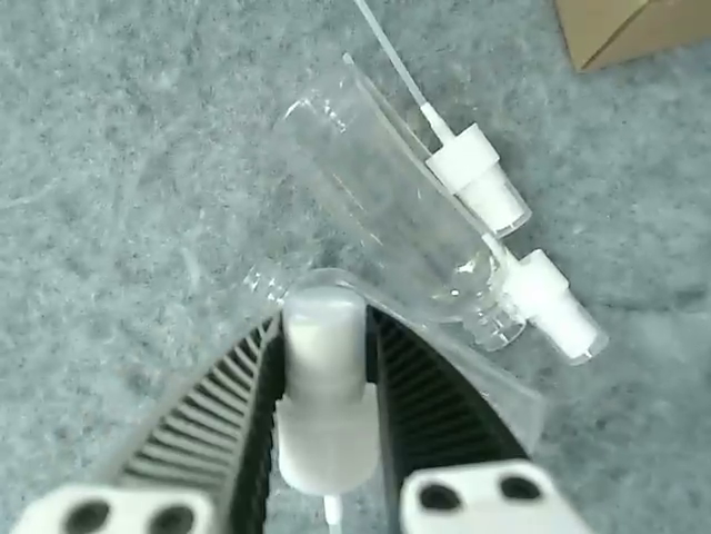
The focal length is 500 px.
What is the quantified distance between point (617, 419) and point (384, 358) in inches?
5.35

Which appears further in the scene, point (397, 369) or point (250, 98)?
point (250, 98)

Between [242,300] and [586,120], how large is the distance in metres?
0.162

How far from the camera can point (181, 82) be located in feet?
0.741

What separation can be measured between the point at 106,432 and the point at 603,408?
0.205m

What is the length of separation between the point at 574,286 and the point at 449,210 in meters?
0.059

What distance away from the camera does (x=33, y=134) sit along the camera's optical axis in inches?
9.05

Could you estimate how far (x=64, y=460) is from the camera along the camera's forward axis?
21.4 cm

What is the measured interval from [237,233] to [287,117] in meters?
0.055

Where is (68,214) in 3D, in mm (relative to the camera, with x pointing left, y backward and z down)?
(127, -224, -25)

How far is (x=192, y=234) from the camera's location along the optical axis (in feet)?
0.717

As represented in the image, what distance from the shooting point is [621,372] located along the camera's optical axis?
0.201 metres

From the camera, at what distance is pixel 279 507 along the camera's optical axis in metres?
0.205

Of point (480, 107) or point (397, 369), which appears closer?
point (397, 369)

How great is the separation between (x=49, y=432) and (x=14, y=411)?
0.019 m

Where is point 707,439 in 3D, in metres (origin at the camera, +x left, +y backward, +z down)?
(-0.139, -0.197, 0.067)

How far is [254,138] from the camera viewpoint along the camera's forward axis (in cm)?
22.0

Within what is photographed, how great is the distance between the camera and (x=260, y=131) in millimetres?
220

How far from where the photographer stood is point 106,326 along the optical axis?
21.8 centimetres

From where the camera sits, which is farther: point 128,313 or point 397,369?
point 128,313

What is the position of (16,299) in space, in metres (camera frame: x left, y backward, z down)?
(0.150, -0.223, 0.013)
